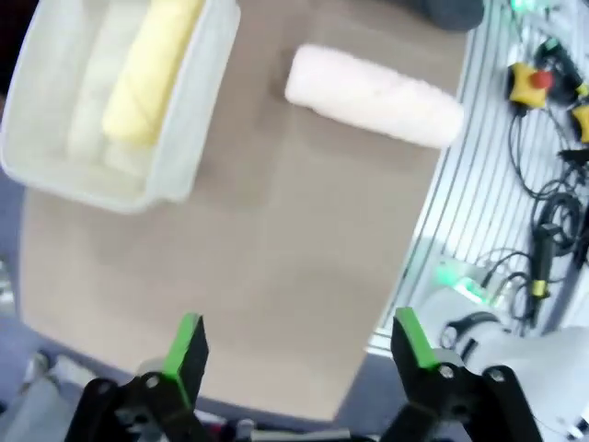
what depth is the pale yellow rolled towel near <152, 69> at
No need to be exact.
Roughly 13 in from the viewpoint.
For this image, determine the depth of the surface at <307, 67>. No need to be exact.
13 in from the camera.
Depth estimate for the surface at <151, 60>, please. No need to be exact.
It's 13 in away.
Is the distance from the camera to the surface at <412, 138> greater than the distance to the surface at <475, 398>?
yes
